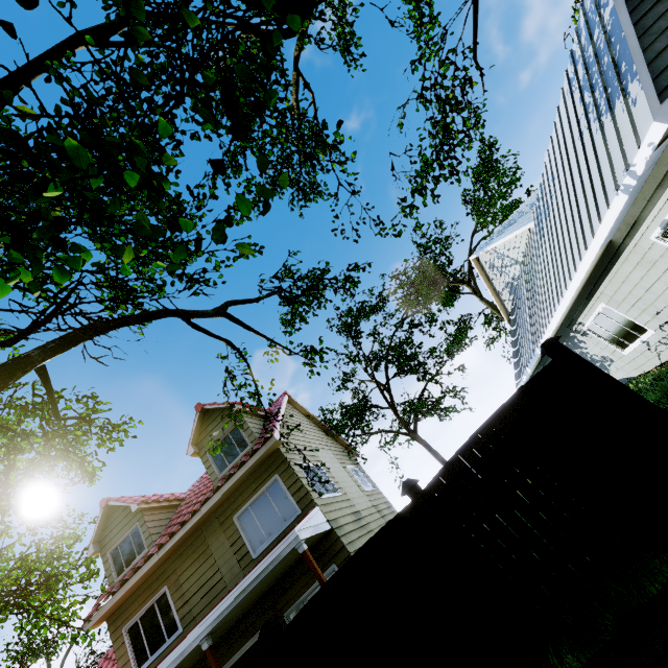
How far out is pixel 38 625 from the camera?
13.4 metres

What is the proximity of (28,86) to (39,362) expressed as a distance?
4384 mm

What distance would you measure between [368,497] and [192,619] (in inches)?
291

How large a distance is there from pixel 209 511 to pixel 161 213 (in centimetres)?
909

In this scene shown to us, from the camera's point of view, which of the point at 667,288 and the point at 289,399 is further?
the point at 289,399

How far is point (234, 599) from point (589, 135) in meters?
13.2

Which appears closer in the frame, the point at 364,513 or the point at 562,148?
the point at 562,148

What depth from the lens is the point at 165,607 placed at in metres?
10.5

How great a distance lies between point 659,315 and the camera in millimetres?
8305

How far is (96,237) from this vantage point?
5988mm

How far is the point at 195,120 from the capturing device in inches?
272

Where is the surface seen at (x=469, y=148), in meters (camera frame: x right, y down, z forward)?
(4.36, -5.97, 10.77)

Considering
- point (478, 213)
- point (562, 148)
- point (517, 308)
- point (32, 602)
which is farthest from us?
point (478, 213)

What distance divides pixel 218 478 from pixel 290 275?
728 centimetres

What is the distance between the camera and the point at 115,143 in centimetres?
187

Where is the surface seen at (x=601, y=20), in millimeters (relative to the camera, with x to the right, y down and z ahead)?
(5154, -6038, 6430)

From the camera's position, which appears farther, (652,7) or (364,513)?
(364,513)

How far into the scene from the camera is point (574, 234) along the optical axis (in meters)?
8.45

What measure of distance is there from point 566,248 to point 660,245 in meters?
2.57

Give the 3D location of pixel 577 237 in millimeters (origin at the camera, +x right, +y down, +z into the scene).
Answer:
(6117, -2423, 8383)

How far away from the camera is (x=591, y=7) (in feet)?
22.7

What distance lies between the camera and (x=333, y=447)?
16.3 metres

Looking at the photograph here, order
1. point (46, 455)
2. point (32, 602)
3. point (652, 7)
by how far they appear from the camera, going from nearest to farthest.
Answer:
1. point (652, 7)
2. point (46, 455)
3. point (32, 602)
